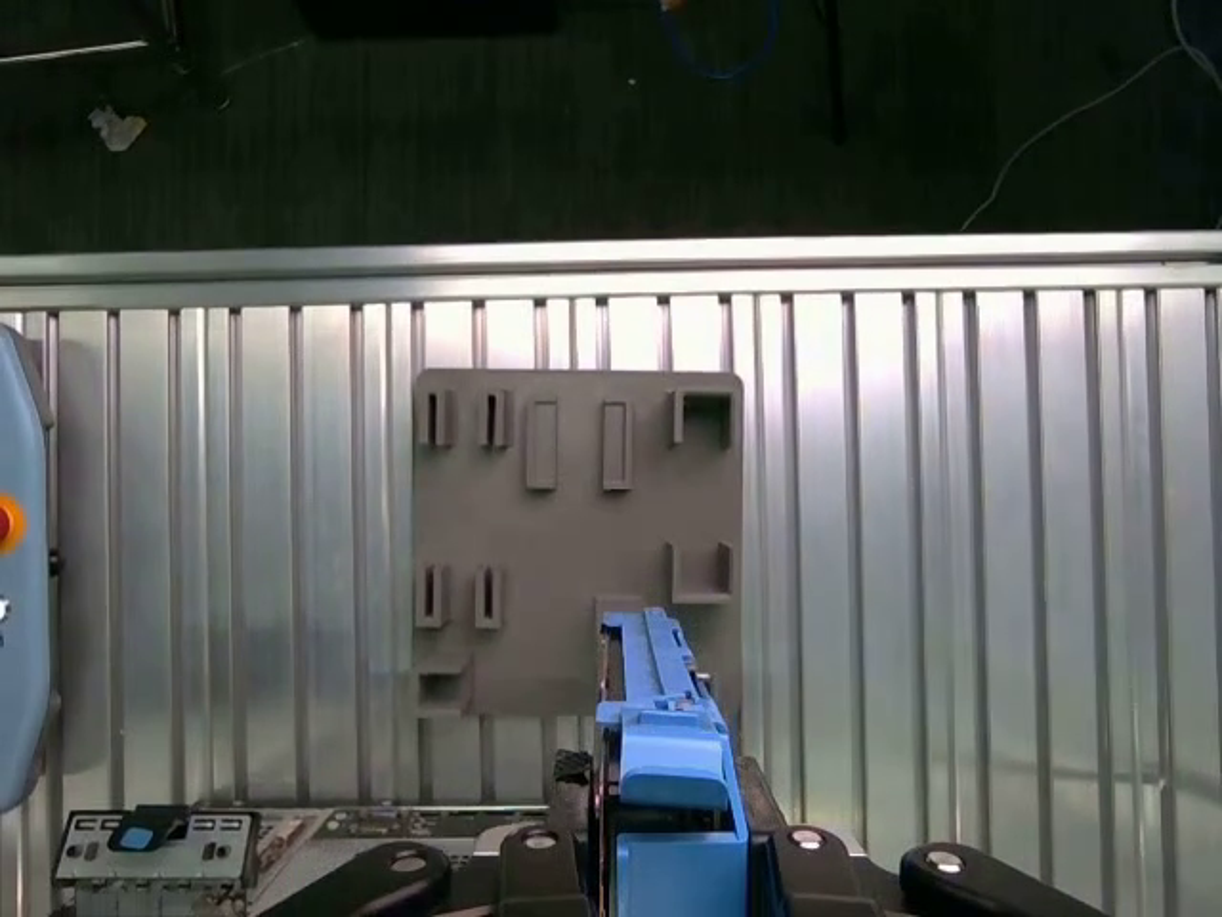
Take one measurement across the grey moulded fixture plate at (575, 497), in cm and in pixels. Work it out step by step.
Physical size ≈ 21.6 cm
Edges: (577, 371), (577, 715)
Size in pixels = 715 - 371 = 344 px
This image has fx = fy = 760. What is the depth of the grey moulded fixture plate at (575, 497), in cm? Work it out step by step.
Distance = focal length · physical size / size in pixels = 760 · 21.6 / 344 = 47.7 cm
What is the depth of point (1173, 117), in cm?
132.4
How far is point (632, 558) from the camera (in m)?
0.474
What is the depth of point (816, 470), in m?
0.486
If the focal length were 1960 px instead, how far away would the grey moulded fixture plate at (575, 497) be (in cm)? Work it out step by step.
Distance = focal length · physical size / size in pixels = 1960 · 21.6 / 344 = 123.1 cm
